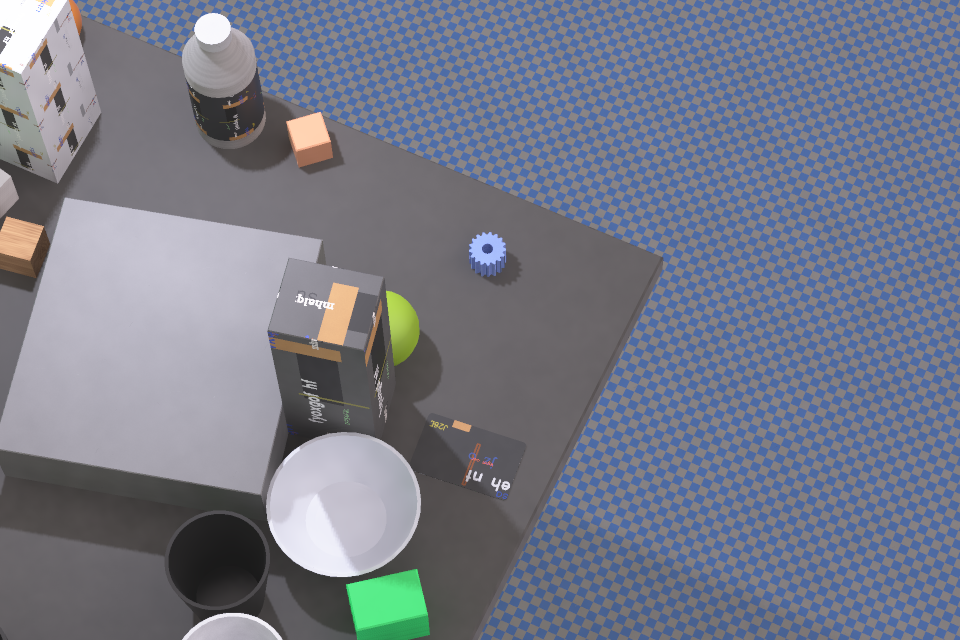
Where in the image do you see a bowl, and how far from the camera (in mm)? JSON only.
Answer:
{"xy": [343, 504], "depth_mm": 2195}

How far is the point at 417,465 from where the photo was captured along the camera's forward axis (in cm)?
221.2

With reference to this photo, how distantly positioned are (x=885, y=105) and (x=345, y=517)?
4.187 feet

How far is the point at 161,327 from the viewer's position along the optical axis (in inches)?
86.73

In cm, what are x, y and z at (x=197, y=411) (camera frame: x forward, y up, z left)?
(217.1, -7.4, 22.9)

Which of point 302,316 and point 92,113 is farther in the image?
point 92,113

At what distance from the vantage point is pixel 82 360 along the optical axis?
7.190 feet

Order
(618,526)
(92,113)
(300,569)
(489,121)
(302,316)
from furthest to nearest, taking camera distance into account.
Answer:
(489,121) → (618,526) → (92,113) → (300,569) → (302,316)

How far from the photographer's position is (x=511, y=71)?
3262mm

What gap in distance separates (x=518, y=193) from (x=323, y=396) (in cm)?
109.3

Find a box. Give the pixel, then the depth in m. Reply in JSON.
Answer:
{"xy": [153, 360], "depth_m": 2.191}

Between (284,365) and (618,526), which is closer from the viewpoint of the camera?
(284,365)

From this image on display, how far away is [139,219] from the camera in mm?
2245

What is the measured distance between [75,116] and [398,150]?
0.280 m

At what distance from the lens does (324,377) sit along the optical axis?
2.097m

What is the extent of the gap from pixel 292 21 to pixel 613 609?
0.852 metres

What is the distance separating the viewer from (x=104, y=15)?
130.10 inches

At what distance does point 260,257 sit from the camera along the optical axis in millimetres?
2229

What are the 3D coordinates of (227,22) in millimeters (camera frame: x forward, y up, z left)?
(2219, 247, 209)
